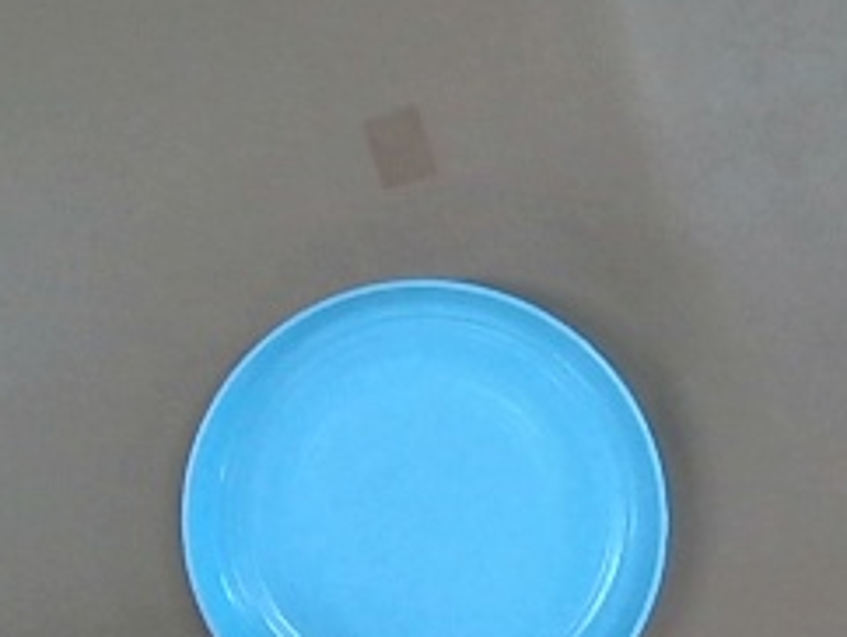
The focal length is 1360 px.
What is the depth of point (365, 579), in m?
0.575
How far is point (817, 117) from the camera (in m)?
0.560
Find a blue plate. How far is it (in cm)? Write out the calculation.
Position in the image: (425, 516)
Edges: (208, 628), (643, 411)
Span in the image = sqrt((643 - 208)**2 + (628 - 411)**2) = 486 px
Real span ~ 20.0 cm
Depth = focal length * real span / span in the image = 1360 * 20.0 / 486 = 56.0 cm
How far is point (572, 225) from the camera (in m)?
0.565
